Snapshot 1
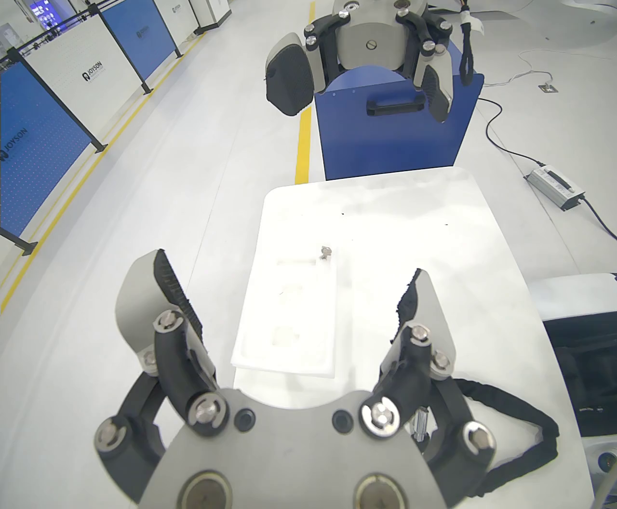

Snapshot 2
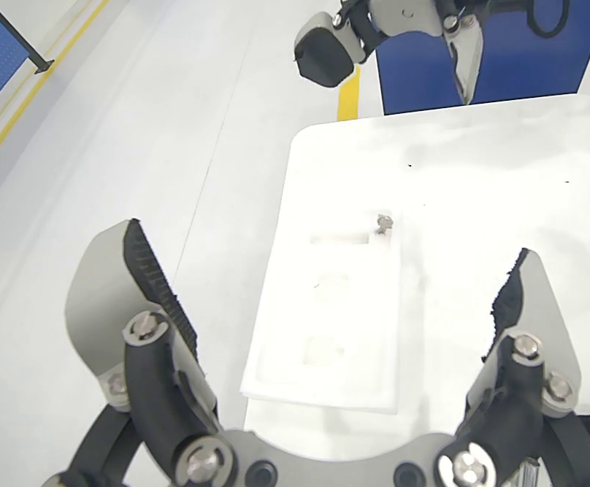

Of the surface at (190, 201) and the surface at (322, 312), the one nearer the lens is the surface at (322, 312).
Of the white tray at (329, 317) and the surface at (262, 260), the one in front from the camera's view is the white tray at (329, 317).
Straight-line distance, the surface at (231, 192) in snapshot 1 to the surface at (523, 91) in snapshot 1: 2.5 metres.
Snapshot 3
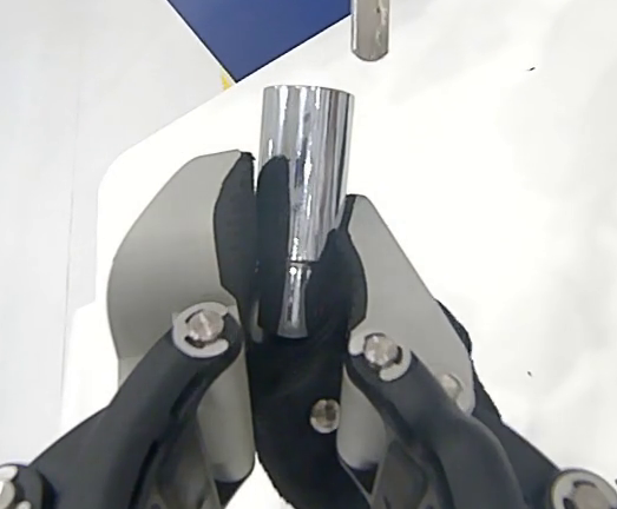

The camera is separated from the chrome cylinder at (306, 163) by 0.1 metres.
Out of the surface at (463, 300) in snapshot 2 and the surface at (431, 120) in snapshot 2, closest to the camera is the surface at (463, 300) in snapshot 2.
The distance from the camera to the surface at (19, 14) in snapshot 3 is 2.9 metres.
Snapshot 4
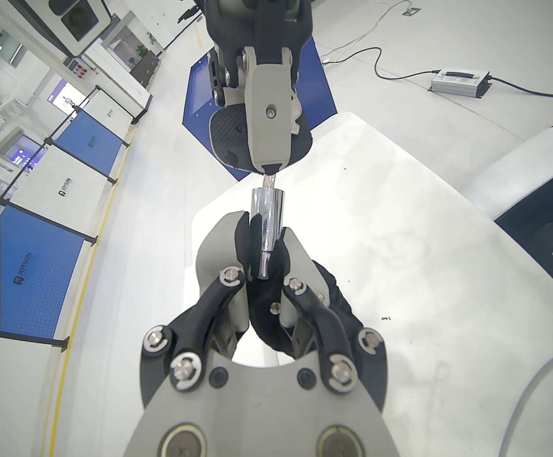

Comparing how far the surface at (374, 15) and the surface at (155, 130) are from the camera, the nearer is the surface at (374, 15).
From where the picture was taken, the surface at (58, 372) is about 2.0 metres away.
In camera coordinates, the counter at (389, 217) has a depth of 0.4 metres.
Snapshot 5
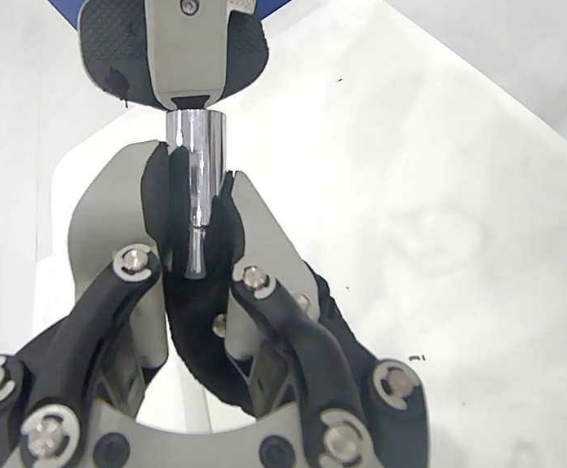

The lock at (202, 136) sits 0.1 metres from the camera.
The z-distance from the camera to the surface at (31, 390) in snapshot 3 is 1.5 metres.
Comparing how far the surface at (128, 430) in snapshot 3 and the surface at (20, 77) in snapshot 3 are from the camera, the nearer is the surface at (128, 430) in snapshot 3.
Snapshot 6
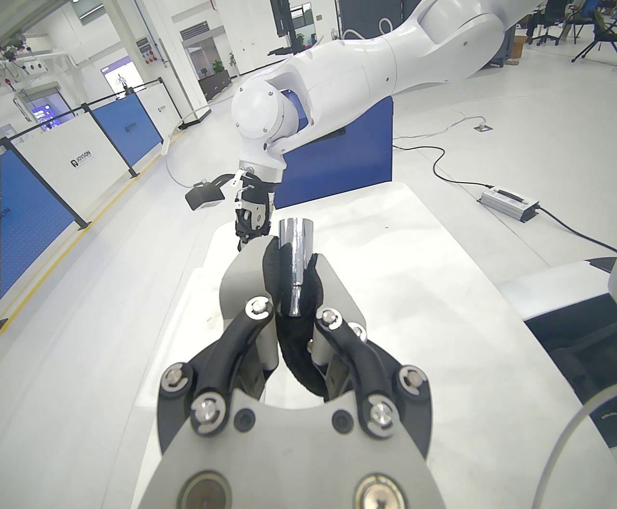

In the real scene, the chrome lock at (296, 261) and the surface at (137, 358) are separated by 1.5 metres, point to point.
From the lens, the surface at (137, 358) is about 1.2 metres away.
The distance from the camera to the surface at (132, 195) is 3.2 metres.
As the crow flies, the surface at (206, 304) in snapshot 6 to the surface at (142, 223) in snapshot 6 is 2.5 metres.
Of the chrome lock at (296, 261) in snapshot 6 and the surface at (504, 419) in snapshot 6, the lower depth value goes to the chrome lock at (296, 261) in snapshot 6.
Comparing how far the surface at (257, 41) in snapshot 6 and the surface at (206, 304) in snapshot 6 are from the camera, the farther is the surface at (257, 41) in snapshot 6.
